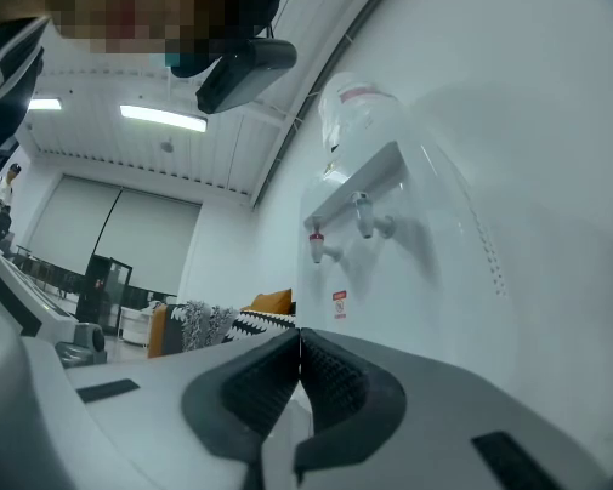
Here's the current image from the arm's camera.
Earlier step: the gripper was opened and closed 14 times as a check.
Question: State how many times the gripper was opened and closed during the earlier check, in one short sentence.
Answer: The gripper was opened and closed 14 times.

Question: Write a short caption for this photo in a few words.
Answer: Gripper near a white water dispenser

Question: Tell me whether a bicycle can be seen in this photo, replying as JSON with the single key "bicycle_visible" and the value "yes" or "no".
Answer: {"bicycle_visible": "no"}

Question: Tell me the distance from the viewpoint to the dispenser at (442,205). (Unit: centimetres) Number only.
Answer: 14.2

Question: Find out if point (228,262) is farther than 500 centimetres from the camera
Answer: no

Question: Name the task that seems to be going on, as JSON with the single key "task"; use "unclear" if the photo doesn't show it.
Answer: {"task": "unclear"}

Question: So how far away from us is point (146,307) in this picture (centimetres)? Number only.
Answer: 227.0

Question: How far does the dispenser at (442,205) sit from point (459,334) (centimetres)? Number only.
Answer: 11.0

